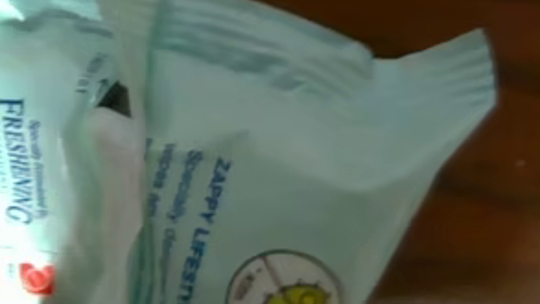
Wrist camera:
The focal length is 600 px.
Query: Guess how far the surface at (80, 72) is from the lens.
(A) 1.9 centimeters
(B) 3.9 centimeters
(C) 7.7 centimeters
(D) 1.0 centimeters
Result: C
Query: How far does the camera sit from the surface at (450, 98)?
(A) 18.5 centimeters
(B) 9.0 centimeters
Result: B
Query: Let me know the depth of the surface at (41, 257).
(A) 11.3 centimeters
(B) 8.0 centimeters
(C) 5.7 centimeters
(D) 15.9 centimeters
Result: B
